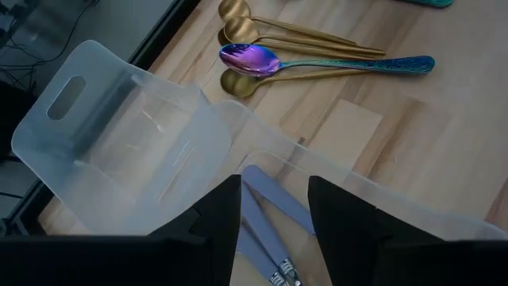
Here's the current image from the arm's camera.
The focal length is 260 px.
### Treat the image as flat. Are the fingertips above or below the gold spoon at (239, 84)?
below

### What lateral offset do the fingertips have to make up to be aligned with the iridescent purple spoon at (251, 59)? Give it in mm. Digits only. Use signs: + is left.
16

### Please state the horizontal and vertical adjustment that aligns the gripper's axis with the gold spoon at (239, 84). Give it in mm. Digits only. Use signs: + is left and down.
[28, -23]

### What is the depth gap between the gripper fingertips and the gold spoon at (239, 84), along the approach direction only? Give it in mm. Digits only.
184

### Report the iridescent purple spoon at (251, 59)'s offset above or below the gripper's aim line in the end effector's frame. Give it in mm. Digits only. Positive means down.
-47

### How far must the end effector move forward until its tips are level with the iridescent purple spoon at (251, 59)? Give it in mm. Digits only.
189

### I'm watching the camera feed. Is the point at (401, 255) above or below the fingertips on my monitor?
below

